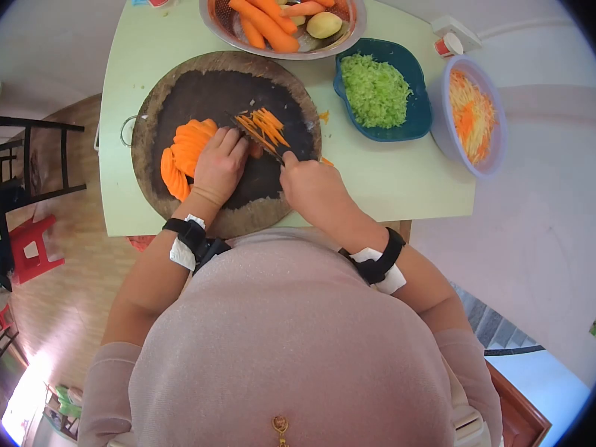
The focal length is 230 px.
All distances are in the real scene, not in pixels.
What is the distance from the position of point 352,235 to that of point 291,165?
0.374ft

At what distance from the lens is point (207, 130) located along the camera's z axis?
0.325 meters

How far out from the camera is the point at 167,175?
330 mm

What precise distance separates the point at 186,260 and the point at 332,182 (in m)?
0.212

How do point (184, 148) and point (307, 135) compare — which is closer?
point (184, 148)

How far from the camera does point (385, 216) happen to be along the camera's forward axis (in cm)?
47.7

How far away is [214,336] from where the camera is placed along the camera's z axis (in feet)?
0.461

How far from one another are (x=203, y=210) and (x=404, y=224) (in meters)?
1.386

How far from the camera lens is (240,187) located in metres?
0.381

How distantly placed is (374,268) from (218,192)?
0.791 feet

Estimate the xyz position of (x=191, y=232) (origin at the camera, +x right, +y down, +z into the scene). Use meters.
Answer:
(-0.144, 0.013, 0.289)

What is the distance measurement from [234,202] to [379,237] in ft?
0.787

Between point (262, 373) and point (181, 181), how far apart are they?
316mm

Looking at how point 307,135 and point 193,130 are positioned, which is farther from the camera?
point 307,135

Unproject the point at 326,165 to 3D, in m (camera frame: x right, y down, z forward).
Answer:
(0.038, -0.075, 0.292)

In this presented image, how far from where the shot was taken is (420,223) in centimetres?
117.3

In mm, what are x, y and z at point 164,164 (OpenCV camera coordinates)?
(-221, -97, 324)

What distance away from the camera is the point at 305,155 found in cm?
38.8

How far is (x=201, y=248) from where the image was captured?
1.016 ft

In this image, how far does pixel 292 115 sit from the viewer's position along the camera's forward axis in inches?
14.53
